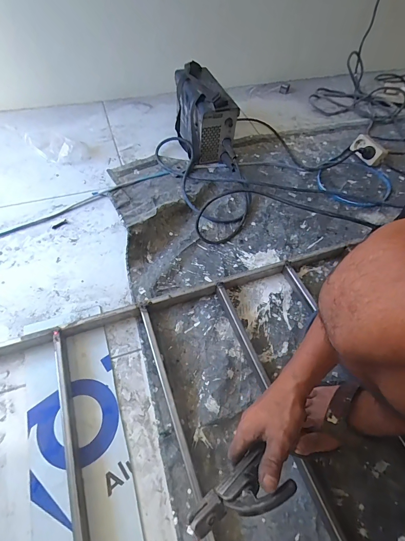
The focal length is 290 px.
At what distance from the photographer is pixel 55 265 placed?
698 millimetres

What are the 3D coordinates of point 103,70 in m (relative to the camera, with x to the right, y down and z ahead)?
(-0.367, -0.743, 1.077)

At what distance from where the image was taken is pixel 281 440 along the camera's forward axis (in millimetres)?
341

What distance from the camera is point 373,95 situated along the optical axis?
1.188m

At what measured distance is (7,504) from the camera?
449 millimetres

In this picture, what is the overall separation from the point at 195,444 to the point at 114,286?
371 mm

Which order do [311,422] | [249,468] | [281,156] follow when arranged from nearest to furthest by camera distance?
1. [249,468]
2. [311,422]
3. [281,156]

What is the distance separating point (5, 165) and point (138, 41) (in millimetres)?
588

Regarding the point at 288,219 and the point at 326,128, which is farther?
the point at 326,128

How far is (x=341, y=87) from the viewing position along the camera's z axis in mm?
1233

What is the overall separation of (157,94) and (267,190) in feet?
2.086

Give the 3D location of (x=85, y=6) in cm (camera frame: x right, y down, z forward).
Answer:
(-35.5, -80.2, 88.2)

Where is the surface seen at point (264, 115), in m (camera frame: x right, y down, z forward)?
(0.233, -0.581, 1.087)

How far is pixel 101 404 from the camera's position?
537 mm

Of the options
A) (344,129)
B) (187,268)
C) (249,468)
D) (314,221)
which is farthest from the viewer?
(344,129)

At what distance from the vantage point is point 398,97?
1187mm

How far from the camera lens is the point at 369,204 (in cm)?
85.1

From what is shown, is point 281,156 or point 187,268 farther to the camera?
point 281,156

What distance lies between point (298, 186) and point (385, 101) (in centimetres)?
66.7

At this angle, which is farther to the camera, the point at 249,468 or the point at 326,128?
the point at 326,128

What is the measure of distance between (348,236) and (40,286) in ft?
2.586

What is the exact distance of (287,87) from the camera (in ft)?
3.844

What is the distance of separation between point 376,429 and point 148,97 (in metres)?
1.240
